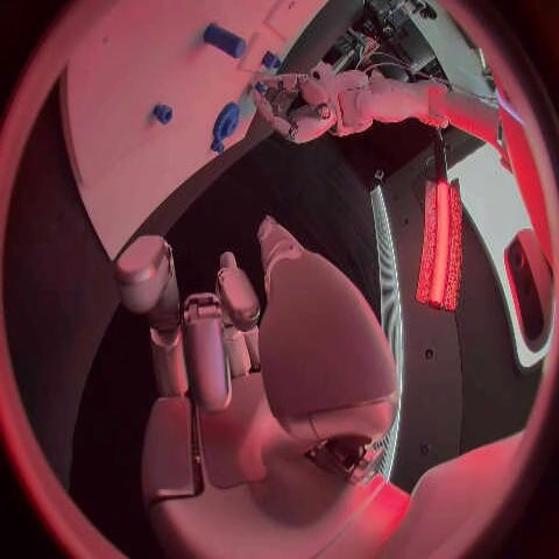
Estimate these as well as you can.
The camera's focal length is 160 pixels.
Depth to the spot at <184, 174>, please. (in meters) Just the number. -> 0.221
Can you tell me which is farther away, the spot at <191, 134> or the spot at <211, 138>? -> spot at <211, 138>
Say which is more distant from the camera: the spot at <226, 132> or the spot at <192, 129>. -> spot at <226, 132>
